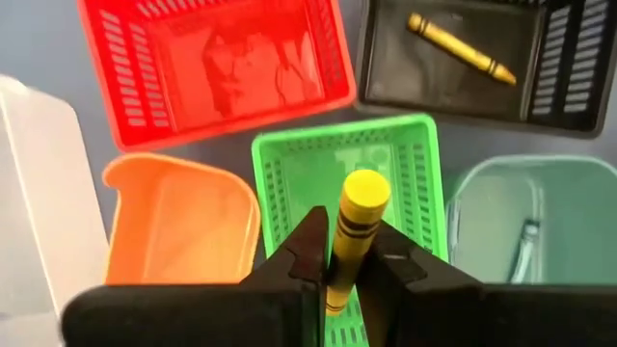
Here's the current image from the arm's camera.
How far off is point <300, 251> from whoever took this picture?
2.8 in
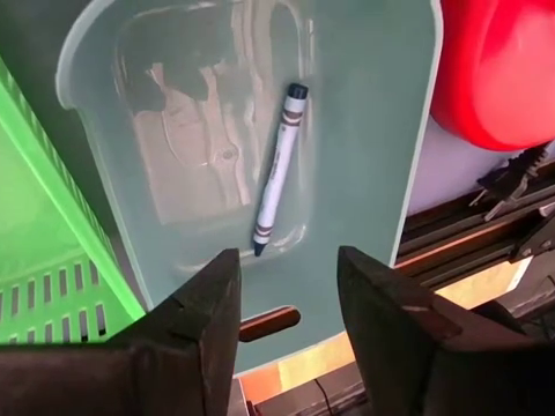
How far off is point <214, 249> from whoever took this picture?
7.7 in
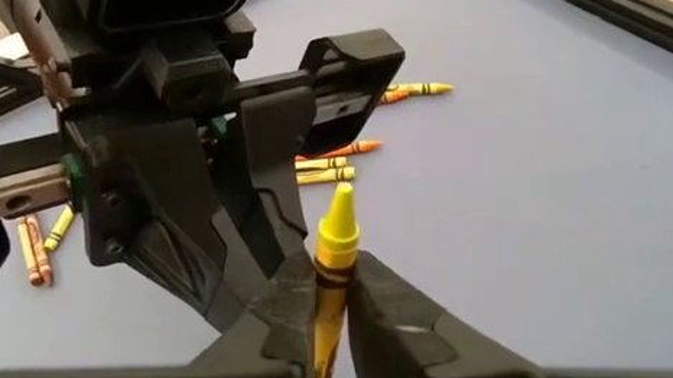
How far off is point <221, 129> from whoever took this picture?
5.7 in
